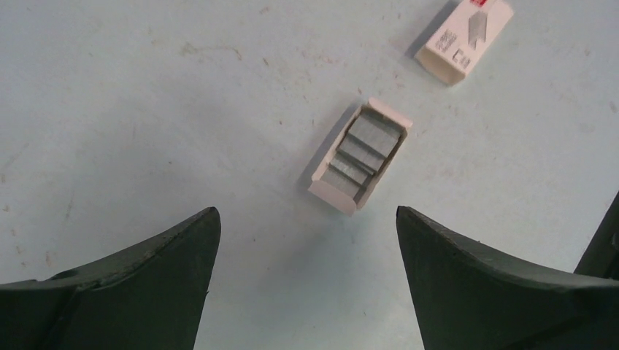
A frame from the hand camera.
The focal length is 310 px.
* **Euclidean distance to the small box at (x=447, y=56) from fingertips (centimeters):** 12
